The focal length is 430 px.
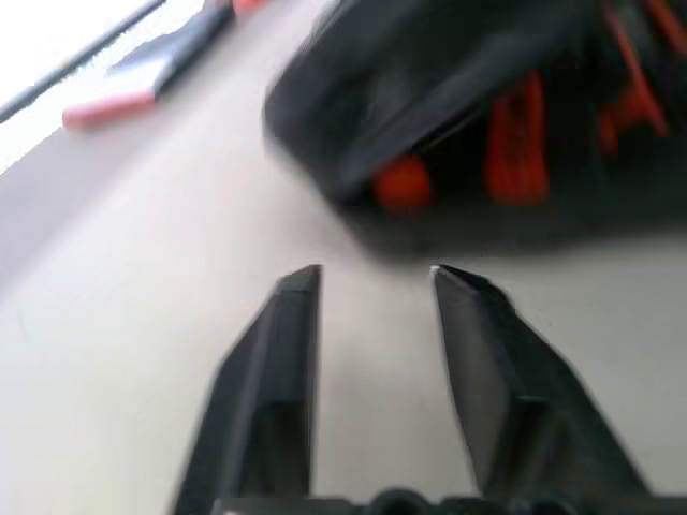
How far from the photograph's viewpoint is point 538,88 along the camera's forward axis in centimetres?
13.3

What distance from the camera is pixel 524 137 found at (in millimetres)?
135

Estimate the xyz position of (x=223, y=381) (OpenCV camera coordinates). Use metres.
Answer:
(-0.020, 0.020, 0.072)

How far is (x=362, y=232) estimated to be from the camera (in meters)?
0.148

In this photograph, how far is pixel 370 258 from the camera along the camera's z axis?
15.3cm

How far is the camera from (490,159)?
138mm

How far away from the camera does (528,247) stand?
133 mm

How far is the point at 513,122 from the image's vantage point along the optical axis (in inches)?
5.26

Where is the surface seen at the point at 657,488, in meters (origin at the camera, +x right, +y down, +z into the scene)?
(0.061, 0.044, 0.082)

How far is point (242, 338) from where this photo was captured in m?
0.075

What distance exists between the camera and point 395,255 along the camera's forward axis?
0.490ft
